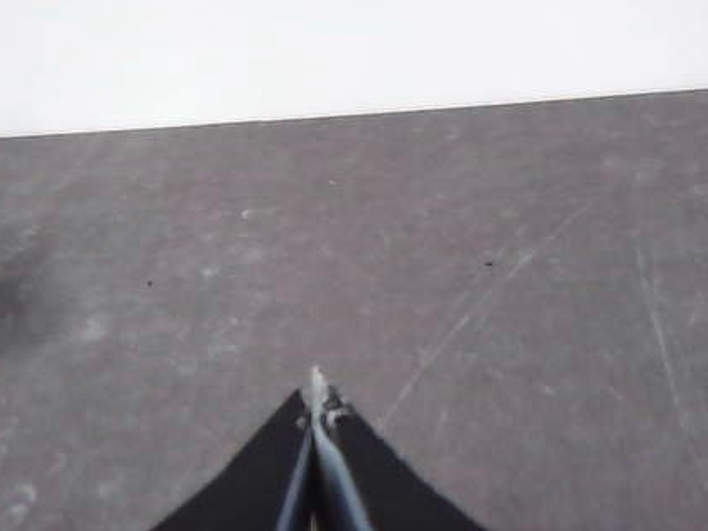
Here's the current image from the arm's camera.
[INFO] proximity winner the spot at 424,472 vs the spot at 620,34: spot at 424,472
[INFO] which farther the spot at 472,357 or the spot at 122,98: spot at 122,98
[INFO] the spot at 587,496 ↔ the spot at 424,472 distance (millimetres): 71
